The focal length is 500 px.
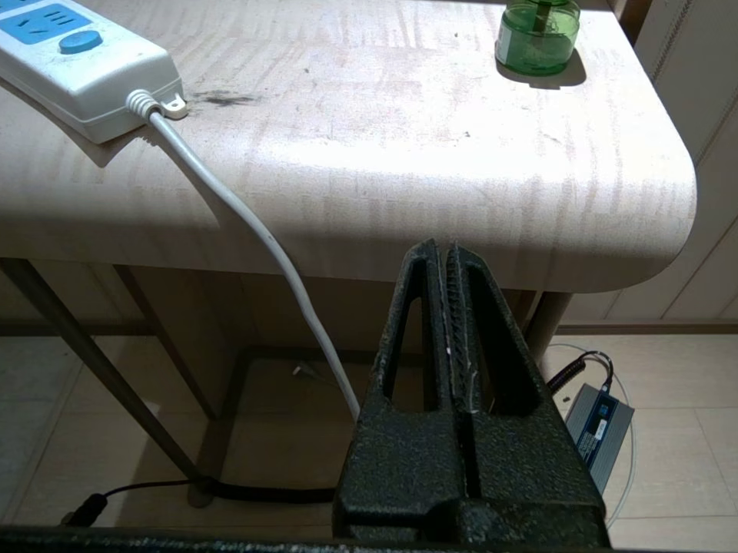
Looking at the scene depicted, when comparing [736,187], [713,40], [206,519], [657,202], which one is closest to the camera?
[657,202]

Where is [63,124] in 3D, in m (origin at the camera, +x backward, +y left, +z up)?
(-0.261, 0.155, 0.077)

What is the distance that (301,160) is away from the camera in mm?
243

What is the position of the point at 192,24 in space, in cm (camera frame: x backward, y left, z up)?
(-33.0, 11.4, 16.4)

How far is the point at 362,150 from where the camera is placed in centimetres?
24.1

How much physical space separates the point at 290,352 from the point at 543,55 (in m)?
0.868

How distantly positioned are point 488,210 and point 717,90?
1.967ft

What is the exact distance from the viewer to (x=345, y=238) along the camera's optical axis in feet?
0.834

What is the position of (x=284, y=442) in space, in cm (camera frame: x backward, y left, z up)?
(-93.6, 15.5, -30.9)

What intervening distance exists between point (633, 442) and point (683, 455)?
0.307 ft

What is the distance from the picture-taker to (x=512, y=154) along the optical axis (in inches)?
9.18

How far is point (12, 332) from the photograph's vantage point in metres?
1.074

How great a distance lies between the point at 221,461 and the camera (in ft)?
2.998

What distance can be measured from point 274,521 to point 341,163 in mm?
785

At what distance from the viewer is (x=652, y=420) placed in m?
0.965

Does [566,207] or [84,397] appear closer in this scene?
[566,207]

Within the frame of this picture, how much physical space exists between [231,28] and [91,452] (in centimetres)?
86.8

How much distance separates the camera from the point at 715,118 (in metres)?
0.655

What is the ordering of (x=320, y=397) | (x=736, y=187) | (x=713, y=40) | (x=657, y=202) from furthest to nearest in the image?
(x=320, y=397)
(x=736, y=187)
(x=713, y=40)
(x=657, y=202)

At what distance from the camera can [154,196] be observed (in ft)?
0.828

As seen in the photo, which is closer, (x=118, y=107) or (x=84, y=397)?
(x=118, y=107)

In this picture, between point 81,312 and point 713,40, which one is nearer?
point 713,40

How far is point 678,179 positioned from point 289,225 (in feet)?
0.616
